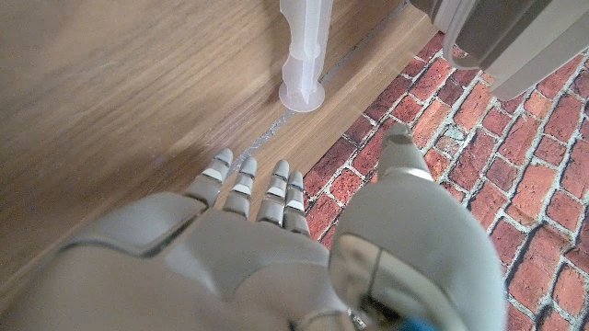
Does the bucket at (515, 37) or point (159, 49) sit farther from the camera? the bucket at (515, 37)
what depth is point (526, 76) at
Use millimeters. 193mm
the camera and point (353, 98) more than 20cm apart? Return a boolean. true
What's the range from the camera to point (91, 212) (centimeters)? 15.8cm
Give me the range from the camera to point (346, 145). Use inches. 22.6in
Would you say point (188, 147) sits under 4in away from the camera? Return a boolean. false
